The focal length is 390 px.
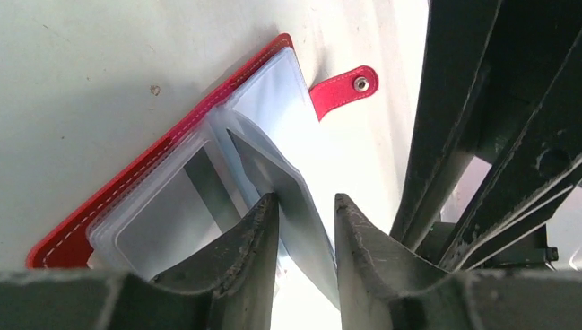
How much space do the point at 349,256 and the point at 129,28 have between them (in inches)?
4.08

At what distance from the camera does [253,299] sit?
3.27 inches

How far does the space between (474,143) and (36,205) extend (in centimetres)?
15.0

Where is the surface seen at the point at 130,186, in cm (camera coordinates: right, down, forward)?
(-5.3, 0.7, 12.9)

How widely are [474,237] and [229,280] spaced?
0.09 m

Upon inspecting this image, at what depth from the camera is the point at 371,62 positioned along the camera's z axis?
339mm

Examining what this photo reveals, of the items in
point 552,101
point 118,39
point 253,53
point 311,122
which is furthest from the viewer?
point 311,122

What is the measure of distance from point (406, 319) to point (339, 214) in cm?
7.2

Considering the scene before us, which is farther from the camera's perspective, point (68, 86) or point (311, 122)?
point (311, 122)

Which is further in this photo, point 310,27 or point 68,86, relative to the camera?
point 310,27

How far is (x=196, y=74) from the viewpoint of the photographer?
0.514ft

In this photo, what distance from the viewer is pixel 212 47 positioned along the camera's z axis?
0.17 metres

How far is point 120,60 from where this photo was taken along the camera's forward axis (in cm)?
12.8

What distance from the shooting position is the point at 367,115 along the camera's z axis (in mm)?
326

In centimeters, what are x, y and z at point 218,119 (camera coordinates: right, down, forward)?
(-2.9, -1.8, 15.4)

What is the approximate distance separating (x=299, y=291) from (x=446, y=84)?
15.2cm

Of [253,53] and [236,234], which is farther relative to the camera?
[253,53]

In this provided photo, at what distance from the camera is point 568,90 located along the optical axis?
0.317 feet

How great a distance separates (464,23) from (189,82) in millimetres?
102

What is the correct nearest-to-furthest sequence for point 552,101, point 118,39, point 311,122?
point 552,101 < point 118,39 < point 311,122

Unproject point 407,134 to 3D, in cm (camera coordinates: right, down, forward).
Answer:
(13.7, -3.5, 44.5)

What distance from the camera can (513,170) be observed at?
4.54 inches

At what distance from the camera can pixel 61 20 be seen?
112mm
